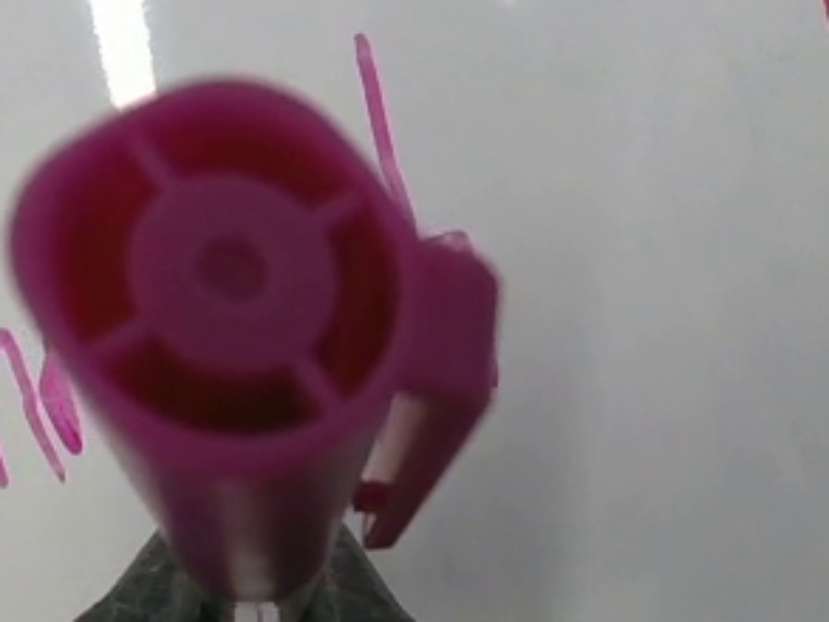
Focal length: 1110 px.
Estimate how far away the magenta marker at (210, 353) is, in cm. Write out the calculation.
Physical size ≈ 2.1 cm
Endpoints: (99, 421), (415, 228)
Apparent size = √((415 − 99)² + (421 − 228)²) = 370 px
Depth = focal length × physical size ÷ apparent size = 1110 × 2.1 ÷ 370 = 6.3 cm
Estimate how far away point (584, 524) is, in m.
0.178
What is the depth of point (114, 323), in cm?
6.2
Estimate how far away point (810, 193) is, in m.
0.160
